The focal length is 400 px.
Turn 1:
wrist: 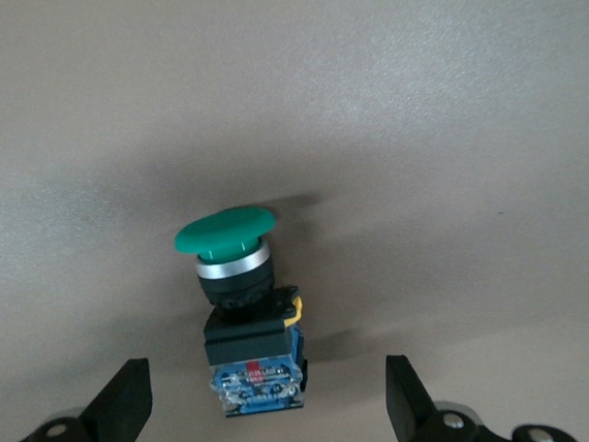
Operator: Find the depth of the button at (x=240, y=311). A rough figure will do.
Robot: The camera is 15 centimetres from the button at (x=240, y=311).
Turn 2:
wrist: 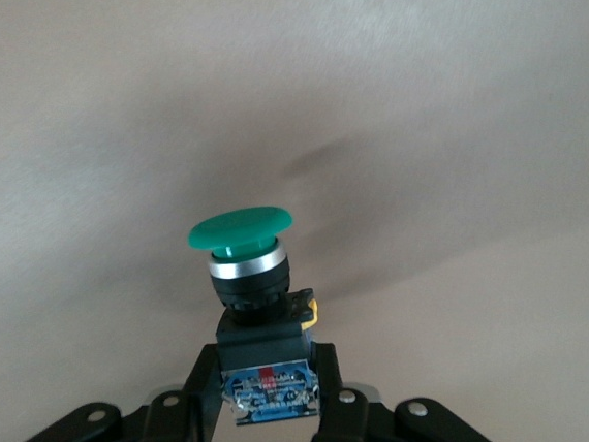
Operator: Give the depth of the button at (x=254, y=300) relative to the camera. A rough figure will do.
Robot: It's roughly 15 centimetres from the lens.
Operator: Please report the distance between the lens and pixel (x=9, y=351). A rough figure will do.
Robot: Roughly 25 centimetres.
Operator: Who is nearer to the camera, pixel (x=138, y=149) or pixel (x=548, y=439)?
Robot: The closer one is pixel (x=138, y=149).
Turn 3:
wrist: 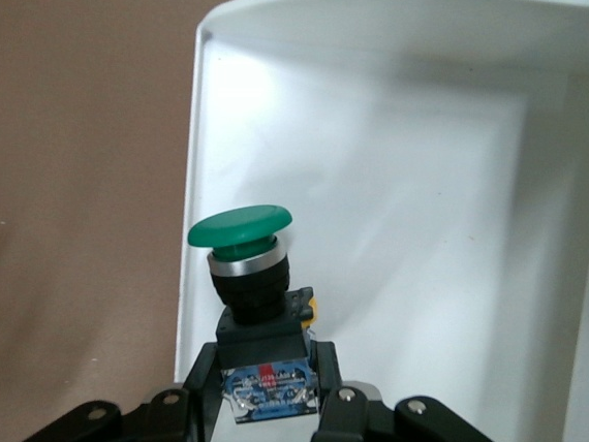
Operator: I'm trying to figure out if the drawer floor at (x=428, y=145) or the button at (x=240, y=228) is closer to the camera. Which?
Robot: Going with the button.
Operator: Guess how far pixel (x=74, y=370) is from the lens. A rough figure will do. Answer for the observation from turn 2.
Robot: Maybe 25 centimetres.
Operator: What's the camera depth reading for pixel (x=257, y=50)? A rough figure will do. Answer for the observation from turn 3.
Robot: Looks like 22 centimetres.
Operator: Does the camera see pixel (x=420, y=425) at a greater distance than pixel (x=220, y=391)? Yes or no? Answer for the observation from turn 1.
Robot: No.
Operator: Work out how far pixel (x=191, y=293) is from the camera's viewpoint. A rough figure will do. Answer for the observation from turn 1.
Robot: Estimated at 18 centimetres.
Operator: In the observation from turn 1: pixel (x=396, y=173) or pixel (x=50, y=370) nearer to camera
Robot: Pixel (x=396, y=173) is in front.
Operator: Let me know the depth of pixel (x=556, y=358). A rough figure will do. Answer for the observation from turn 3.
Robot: About 23 centimetres.
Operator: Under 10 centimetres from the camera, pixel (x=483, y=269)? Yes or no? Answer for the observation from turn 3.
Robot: No.
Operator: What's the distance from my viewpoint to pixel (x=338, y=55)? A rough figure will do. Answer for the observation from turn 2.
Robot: It's roughly 18 centimetres from the lens.
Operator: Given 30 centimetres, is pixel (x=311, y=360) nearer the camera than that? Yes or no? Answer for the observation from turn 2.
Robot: Yes.
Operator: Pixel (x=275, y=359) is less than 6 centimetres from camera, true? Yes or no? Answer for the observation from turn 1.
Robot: No.
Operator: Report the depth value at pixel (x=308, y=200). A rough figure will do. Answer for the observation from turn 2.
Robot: I'd estimate 21 centimetres.
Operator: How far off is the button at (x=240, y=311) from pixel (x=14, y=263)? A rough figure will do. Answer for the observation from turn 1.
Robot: 12 centimetres
